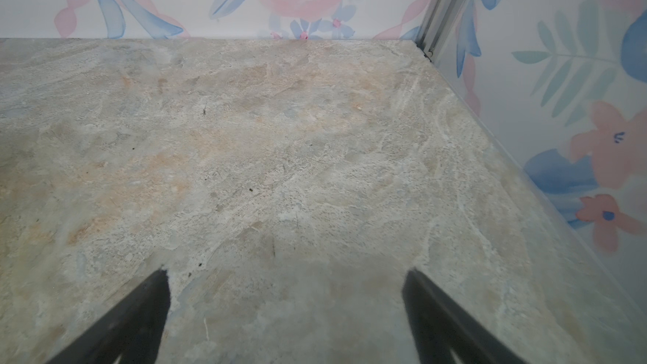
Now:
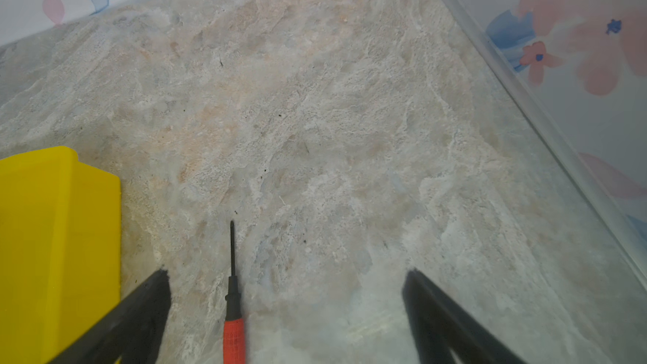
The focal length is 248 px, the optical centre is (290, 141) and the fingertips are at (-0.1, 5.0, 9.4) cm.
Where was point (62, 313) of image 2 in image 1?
out of view
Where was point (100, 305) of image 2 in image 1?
out of view
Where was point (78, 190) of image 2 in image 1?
out of view
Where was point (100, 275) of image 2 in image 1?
out of view
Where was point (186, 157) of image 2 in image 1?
[99, 208]
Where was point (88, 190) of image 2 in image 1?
out of view
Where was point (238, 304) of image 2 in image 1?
out of view
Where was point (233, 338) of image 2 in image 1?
out of view
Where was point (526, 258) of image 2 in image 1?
out of view
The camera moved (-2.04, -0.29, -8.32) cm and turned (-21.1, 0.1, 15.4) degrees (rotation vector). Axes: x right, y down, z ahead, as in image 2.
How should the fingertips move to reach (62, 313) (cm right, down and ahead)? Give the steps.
Match in image 1: out of view, so can't triangulate
Depth ≈ 18.1 cm
Right of the camera ≈ -16.6 cm
Down from the camera ≈ 11.8 cm
From the fingertips = (right, down, depth) − fingertips = (-16.6, 11.8, 18.1) − (-0.1, 5.0, 9.4) = (-16.5, 6.8, 8.7) cm
If I closed now, would that point be between the fingertips? no
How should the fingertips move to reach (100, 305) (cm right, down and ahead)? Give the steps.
Match in image 1: out of view, so can't triangulate
Depth ≈ 21.8 cm
Right of the camera ≈ -16.7 cm
Down from the camera ≈ 13.5 cm
From the fingertips = (right, down, depth) − fingertips = (-16.7, 13.5, 21.8) − (-0.1, 5.0, 9.4) = (-16.6, 8.5, 12.4) cm
If I closed now, would that point be between the fingertips? no
